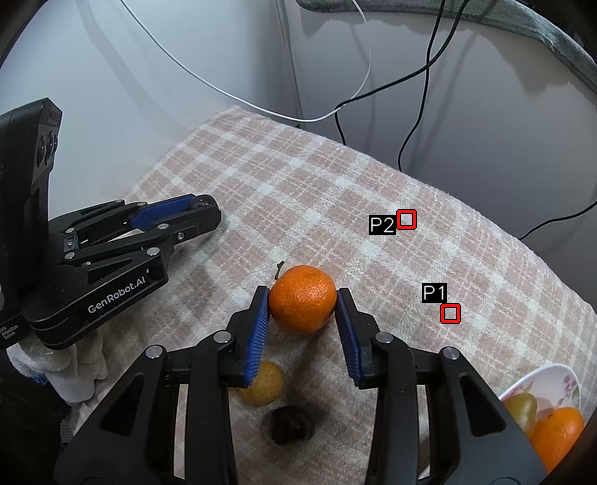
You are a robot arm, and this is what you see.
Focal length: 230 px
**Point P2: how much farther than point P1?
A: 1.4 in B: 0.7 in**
A

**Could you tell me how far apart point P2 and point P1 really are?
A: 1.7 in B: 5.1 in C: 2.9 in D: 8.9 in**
C

